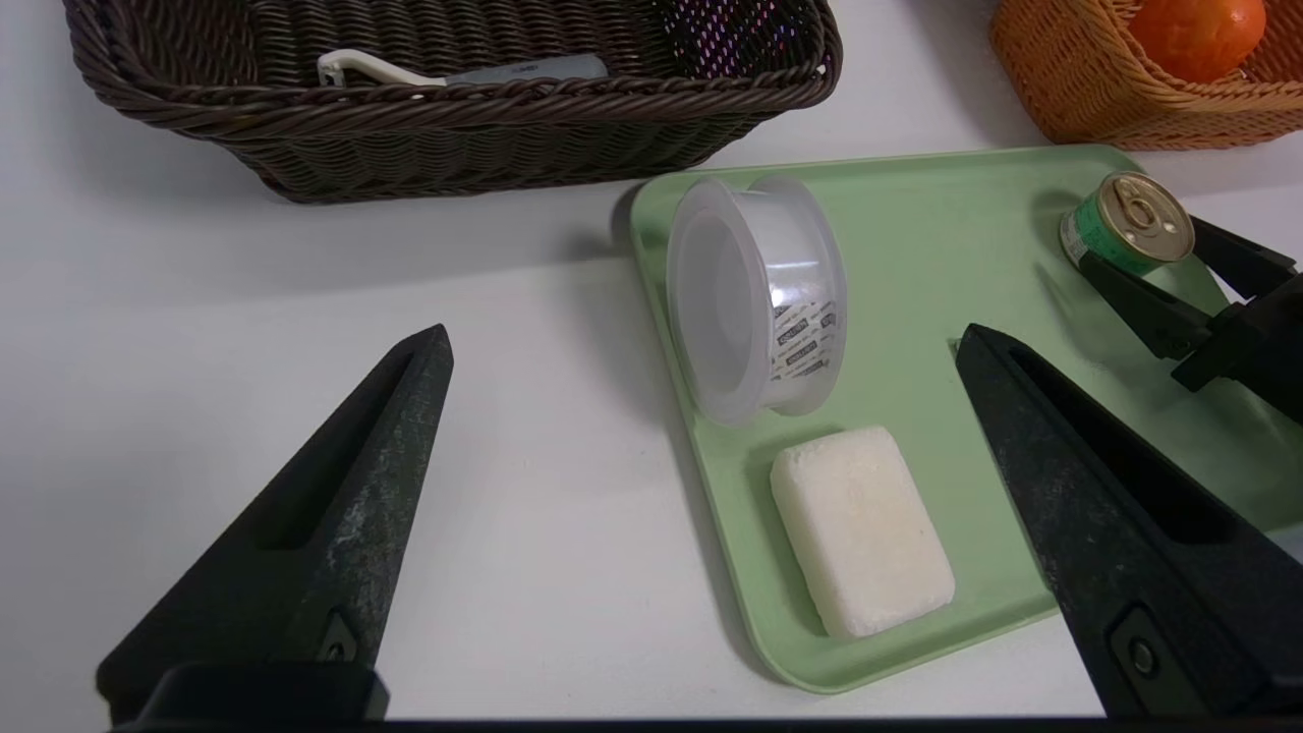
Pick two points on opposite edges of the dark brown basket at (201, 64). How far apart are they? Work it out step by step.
Actual span ~ 27.1 cm
Edges: (102, 100), (820, 100)
Apparent span = 820 - 102 = 718 px
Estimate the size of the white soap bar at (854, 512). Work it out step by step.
Actual span ~ 8.3 cm
Edges: (825, 437), (897, 624)
Apparent span = sqrt((897 - 825)**2 + (624 - 437)**2) = 200 px
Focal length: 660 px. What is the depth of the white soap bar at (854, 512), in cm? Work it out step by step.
Depth = focal length * actual span / apparent span = 660 * 8.3 / 200 = 27.4 cm
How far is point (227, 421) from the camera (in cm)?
27.7
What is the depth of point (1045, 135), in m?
0.464
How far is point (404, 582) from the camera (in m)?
0.268
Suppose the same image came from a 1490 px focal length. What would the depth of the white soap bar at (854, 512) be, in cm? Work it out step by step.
Depth = focal length * actual span / apparent span = 1490 * 8.3 / 200 = 61.8 cm
